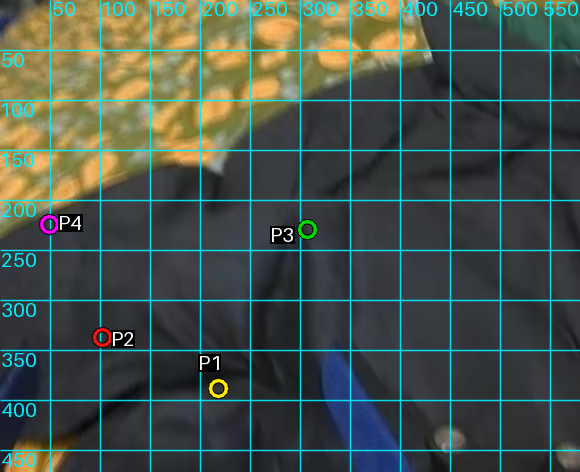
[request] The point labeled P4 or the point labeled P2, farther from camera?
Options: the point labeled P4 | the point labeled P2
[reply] the point labeled P4
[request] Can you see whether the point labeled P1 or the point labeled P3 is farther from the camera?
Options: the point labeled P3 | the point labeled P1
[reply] the point labeled P3
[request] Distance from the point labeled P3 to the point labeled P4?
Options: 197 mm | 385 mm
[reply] 197 mm
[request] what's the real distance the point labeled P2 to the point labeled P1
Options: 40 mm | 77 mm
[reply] 77 mm
